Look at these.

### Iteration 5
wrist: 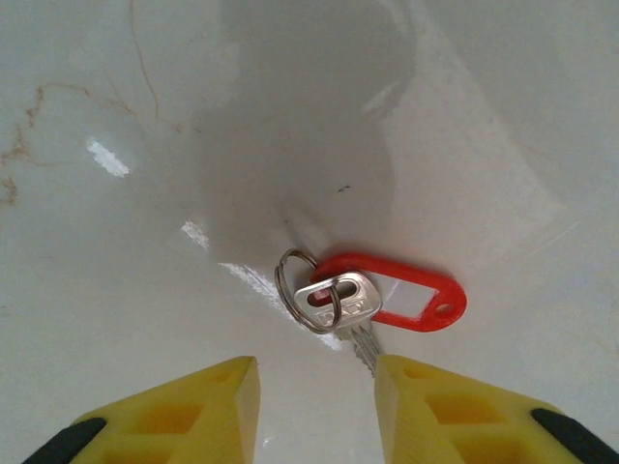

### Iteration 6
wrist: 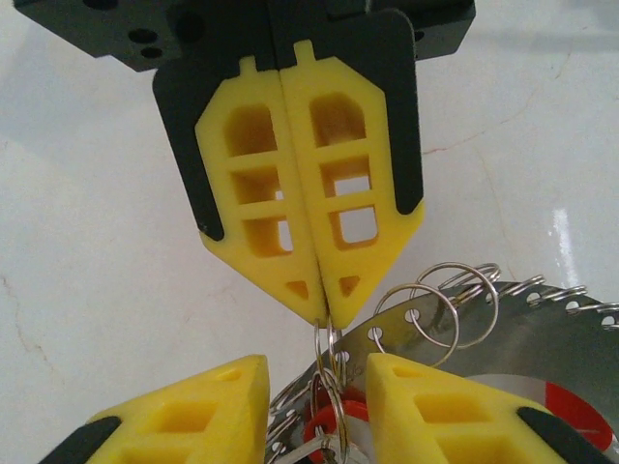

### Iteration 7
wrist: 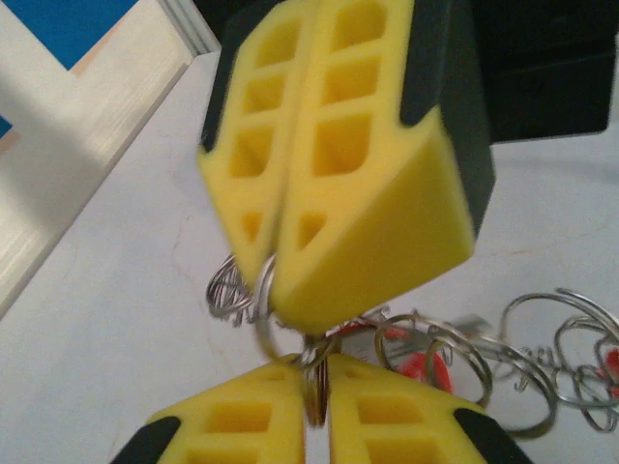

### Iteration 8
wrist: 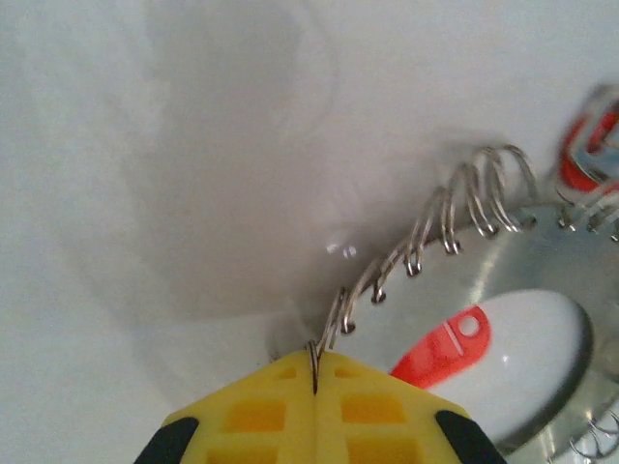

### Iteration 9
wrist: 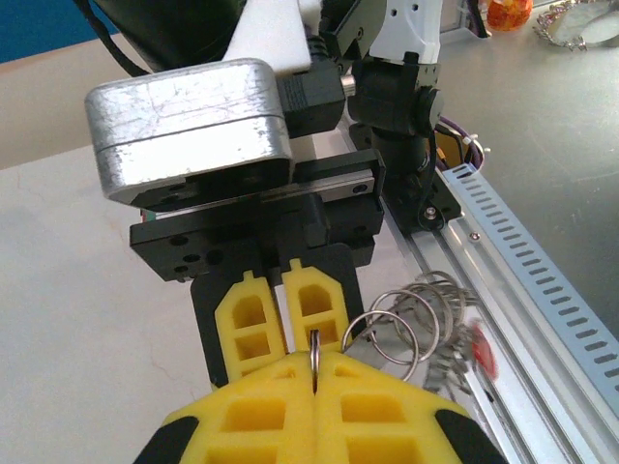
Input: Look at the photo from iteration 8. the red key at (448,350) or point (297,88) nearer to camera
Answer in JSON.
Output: {"estimate": "point (297,88)"}
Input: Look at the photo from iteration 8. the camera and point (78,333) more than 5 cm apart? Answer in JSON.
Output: {"estimate": true}
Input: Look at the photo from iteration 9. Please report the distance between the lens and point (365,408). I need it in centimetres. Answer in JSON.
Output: {"estimate_cm": 7.3}
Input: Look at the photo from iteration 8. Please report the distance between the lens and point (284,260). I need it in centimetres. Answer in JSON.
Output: {"estimate_cm": 10.0}
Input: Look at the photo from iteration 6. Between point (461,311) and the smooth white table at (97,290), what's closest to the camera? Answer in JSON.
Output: {"estimate": "point (461,311)"}
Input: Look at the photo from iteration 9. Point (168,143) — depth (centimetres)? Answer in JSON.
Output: {"estimate_cm": 7.7}
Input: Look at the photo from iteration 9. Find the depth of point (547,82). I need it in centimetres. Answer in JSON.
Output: {"estimate_cm": 53.5}
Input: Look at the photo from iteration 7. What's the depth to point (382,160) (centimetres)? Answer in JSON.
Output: {"estimate_cm": 5.7}
